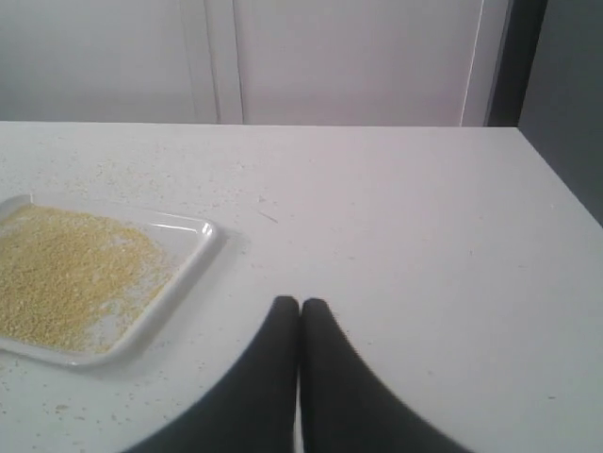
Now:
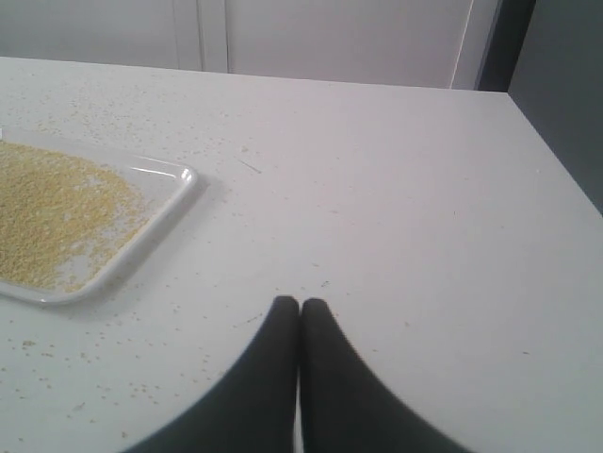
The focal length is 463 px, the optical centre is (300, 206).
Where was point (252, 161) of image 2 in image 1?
[269, 211]
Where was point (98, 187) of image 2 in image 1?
[123, 245]
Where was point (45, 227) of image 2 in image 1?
[75, 289]
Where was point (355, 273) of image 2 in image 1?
[375, 321]
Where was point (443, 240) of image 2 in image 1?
[461, 282]
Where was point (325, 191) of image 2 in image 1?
[341, 237]
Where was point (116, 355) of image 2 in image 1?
[145, 416]
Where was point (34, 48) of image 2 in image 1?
[60, 111]
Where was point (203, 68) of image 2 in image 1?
[218, 120]
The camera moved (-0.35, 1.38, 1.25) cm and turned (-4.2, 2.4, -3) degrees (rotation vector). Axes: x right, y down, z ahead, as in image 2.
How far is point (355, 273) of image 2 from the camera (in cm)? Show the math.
Match in image 1: (375, 321)
Lens distortion: small
With the camera's turn undone = (375, 321) rotated by (4.2, -2.4, 3) degrees = (349, 288)
Parallax in y = 288 − 273 = 15 px
Pixels from centre = 288 − 206 = 82 px
Depth = (focal length × move down − pixels from centre × move ahead) ÷ parallax = (463 × 1.38 − 82 × 1.25) ÷ 15 = (638.94 − 102.5) ÷ 15 = 536.44 ÷ 15 = 35.8 cm
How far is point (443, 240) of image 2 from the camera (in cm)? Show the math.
Match in image 1: (461, 282)
Lens distortion: small
With the camera's turn undone = (461, 282) rotated by (4.2, -2.4, 3) degrees = (435, 254)
Parallax in y = 254 − 240 = 14 px
Pixels from centre = 254 − 206 = 48 px
Depth = (focal length × move down − pixels from centre × move ahead) ÷ parallax = (463 × 1.38 − 48 × 1.25) ÷ 14 = (638.94 − 60) ÷ 14 = 578.94 ÷ 14 = 41.4 cm
